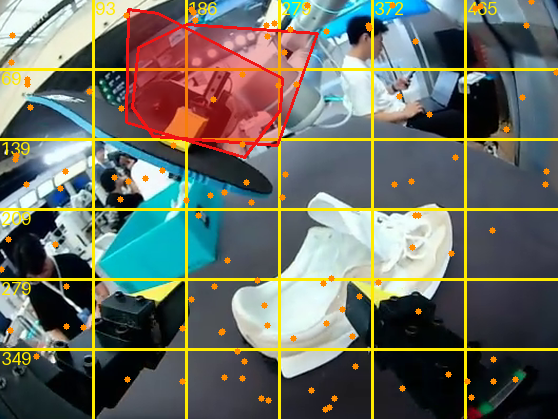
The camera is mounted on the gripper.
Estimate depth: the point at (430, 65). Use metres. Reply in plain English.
The camera is separated from the point at (430, 65) by 1.145 metres.
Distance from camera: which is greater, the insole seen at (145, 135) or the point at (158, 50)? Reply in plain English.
Seen from the camera, of the insole seen at (145, 135) and the point at (158, 50) the further one is the point at (158, 50).
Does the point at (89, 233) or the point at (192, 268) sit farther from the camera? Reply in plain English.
Comparing the point at (89, 233) with the point at (192, 268), the object at greater depth is the point at (89, 233).
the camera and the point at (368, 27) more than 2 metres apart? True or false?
false
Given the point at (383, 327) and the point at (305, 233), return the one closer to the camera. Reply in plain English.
Between the point at (305, 233) and the point at (383, 327), the nearer to the camera turns out to be the point at (383, 327).
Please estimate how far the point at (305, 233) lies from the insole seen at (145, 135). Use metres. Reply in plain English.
The actual distance between the point at (305, 233) and the insole seen at (145, 135) is close to 0.345 metres.
